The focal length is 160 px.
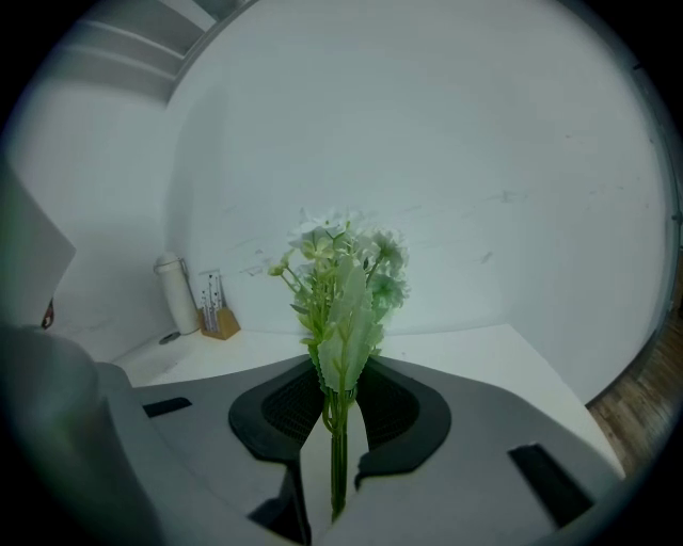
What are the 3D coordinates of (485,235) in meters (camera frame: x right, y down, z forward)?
(0.186, -0.049, 0.167)

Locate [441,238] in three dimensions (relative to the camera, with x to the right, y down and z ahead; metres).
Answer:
(0.124, -0.043, 0.183)

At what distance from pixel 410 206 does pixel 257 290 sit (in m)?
0.277

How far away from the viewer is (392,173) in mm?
179

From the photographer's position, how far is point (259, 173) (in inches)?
8.56

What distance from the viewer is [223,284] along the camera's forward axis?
0.290 m

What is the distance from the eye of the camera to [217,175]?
0.236m

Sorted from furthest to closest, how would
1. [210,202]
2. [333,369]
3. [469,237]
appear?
[210,202], [469,237], [333,369]

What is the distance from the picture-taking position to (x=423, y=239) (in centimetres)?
18.9

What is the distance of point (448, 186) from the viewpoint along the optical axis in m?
0.166

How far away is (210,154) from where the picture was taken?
0.229 metres

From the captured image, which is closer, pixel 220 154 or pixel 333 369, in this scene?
pixel 333 369

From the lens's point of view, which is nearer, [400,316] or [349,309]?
[349,309]

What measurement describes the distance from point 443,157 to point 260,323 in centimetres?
40.0

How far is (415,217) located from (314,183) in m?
0.142

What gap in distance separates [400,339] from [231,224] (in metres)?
0.346

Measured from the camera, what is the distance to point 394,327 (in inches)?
8.97
